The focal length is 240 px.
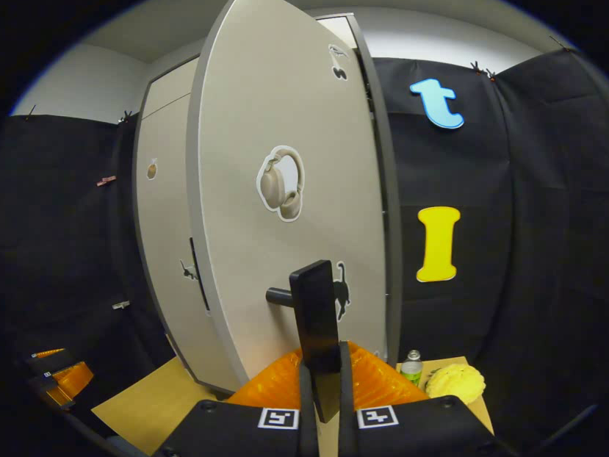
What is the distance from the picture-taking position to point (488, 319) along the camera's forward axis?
66.6 cm

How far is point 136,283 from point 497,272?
148.0cm

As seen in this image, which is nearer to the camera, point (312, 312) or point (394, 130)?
point (312, 312)

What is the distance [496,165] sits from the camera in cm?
63.4

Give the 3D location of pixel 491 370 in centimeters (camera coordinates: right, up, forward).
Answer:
(80.3, -70.0, 59.0)

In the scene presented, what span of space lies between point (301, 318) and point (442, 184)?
0.775m

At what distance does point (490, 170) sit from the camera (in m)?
0.641

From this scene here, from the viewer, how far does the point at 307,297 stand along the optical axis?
0.106 m

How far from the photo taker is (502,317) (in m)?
0.625

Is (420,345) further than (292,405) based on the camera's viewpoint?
Yes

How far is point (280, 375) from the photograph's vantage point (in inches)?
3.75

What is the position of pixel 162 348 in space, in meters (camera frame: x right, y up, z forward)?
(-0.707, -0.639, 0.844)

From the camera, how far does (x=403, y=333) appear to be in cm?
72.7

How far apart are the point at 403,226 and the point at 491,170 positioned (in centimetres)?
44.7

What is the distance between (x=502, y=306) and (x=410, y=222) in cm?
57.7

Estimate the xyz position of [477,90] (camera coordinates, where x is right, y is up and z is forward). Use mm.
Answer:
(715, 699, 623)

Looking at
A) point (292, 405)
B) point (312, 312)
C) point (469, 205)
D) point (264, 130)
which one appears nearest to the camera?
point (292, 405)

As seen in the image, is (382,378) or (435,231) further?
(435,231)

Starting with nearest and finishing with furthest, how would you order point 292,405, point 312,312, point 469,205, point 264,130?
1. point 292,405
2. point 312,312
3. point 264,130
4. point 469,205

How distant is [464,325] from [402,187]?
2.142ft

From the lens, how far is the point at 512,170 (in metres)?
0.608

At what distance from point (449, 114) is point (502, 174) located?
326 mm

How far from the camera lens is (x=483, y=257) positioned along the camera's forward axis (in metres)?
0.660
